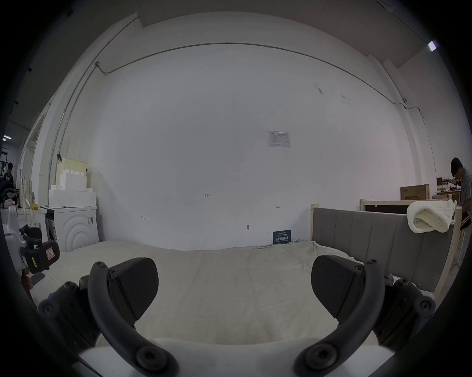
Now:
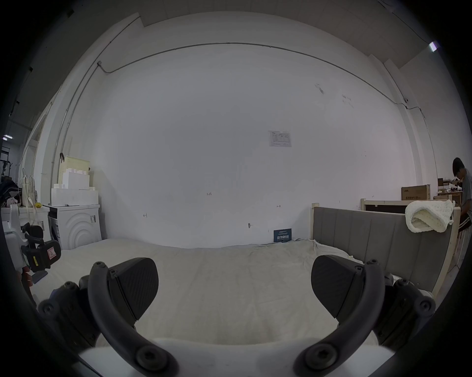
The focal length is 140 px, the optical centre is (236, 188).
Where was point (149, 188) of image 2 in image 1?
[147, 189]
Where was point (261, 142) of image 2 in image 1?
[260, 143]
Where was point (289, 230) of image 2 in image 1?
[288, 232]
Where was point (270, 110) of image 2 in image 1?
[269, 110]
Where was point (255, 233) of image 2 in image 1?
[254, 235]
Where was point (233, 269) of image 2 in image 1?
[232, 271]
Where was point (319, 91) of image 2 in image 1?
[318, 92]
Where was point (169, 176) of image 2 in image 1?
[167, 177]
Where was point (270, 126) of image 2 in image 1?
[269, 127]
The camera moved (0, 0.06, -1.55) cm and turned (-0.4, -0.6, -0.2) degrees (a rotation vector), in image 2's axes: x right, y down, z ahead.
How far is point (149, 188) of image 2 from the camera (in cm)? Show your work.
In image 1: (147, 189)
Lens distortion: too large to triangulate
Estimated depth ≈ 116.0 cm
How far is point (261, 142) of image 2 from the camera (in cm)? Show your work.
In image 1: (260, 143)
Lens distortion: small
With the camera's turn undone = (260, 143) rotated by (0.4, 0.6, 0.2) degrees = (262, 142)
Shift in x = 262 - 261 = 1 px, too small to triangulate
Estimated depth ≈ 123.8 cm
